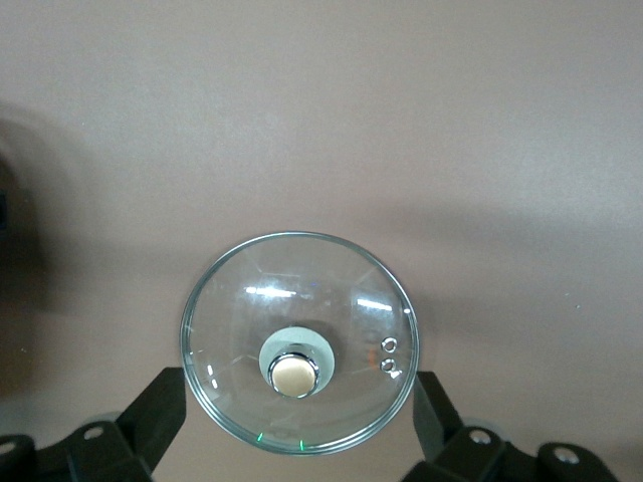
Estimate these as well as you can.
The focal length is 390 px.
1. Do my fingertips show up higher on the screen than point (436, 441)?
Yes
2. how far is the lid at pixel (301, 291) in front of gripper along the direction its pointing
Approx. 22.1 centimetres
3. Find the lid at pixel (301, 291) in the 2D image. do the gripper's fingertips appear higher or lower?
Lower
